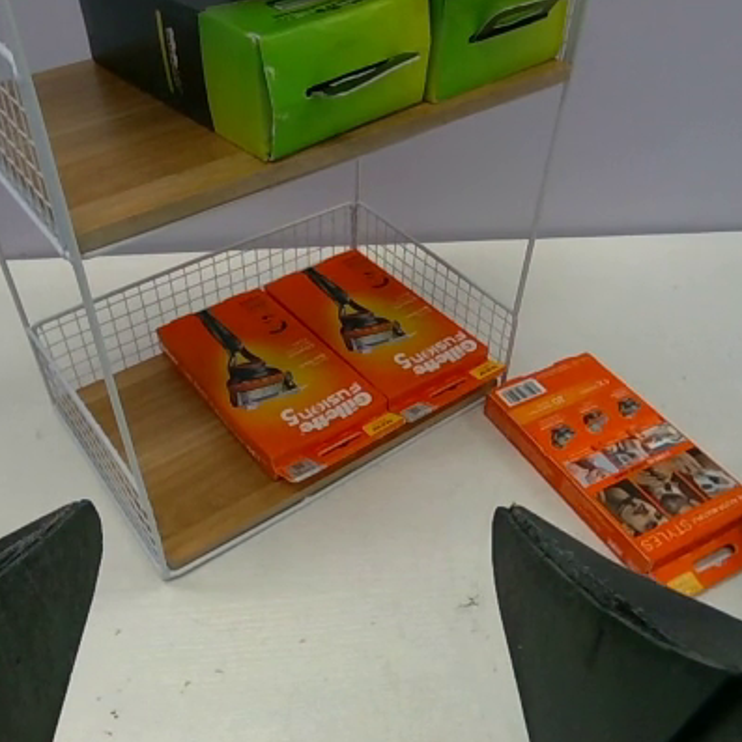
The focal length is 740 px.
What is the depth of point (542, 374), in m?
0.56
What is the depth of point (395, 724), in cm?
40.4
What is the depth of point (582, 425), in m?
0.52
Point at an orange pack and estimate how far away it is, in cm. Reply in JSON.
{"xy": [660, 503], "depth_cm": 47.5}
